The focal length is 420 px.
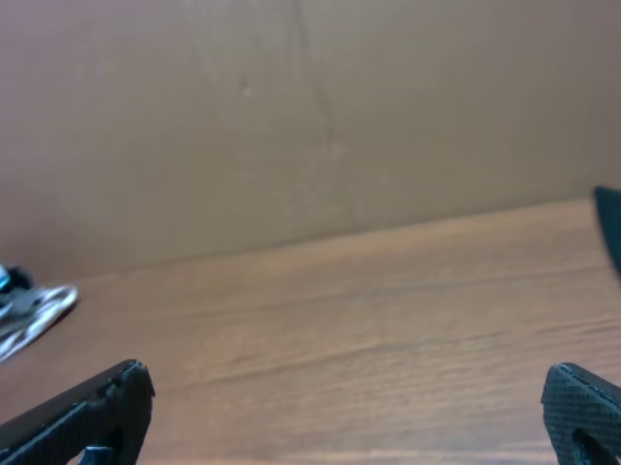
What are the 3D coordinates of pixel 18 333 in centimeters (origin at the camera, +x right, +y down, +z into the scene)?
(-41.1, 14.4, 62.8)

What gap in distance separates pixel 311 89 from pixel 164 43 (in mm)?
206

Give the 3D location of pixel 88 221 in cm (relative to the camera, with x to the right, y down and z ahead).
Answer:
(-37.6, -1.9, 74.7)

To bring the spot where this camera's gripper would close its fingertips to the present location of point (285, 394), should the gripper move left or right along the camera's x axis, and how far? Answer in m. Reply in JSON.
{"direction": "left", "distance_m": 0.031}

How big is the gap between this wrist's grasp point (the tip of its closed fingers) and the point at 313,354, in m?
0.358

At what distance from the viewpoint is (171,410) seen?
42.8cm

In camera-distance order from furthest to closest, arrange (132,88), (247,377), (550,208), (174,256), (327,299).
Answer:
(174,256) → (132,88) → (550,208) → (327,299) → (247,377)

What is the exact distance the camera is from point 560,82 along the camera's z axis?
1.685 ft

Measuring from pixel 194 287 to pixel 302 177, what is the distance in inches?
9.18

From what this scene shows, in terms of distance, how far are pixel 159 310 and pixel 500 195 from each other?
1.710 ft

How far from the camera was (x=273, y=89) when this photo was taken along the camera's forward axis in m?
0.586

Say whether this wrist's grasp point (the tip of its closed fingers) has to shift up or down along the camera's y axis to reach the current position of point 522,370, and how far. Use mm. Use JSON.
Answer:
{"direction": "down", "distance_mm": 84}

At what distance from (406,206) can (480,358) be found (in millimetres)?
307

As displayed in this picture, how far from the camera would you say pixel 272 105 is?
597 millimetres

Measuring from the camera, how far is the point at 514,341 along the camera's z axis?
373 mm

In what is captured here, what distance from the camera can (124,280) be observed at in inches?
29.42

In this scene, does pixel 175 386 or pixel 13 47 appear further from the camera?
pixel 13 47

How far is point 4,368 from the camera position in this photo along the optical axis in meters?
0.592

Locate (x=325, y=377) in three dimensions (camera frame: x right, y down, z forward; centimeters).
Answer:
(1.5, 14.0, 40.5)

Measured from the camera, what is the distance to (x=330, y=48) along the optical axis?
548mm

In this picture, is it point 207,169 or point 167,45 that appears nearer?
point 167,45

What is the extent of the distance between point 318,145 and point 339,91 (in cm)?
8.3

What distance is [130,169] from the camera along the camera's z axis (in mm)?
685

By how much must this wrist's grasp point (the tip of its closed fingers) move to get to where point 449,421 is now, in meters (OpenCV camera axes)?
(0.102, 0.115, 0.228)

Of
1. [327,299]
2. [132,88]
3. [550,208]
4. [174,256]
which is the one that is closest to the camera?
[327,299]

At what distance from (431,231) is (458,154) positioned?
0.118 m

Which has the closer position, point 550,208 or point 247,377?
point 247,377
